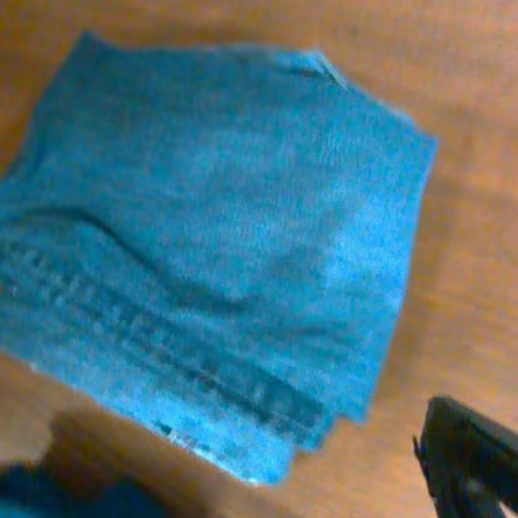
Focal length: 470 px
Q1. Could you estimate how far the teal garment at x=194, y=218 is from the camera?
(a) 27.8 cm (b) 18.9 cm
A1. (a) 27.8 cm

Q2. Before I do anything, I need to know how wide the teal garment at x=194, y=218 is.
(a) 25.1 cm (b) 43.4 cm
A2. (a) 25.1 cm

